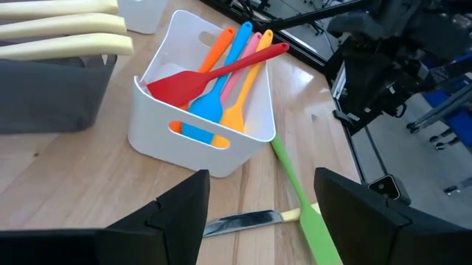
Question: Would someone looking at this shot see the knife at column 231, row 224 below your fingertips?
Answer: Yes.

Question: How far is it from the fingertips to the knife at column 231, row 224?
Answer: About 5.9 in.

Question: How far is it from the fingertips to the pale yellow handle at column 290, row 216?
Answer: About 7.7 in.

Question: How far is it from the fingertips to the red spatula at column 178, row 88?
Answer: About 7.7 in.

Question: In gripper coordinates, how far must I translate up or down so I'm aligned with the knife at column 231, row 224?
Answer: Down: 4.4 in.

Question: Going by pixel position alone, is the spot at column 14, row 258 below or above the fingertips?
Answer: Below.

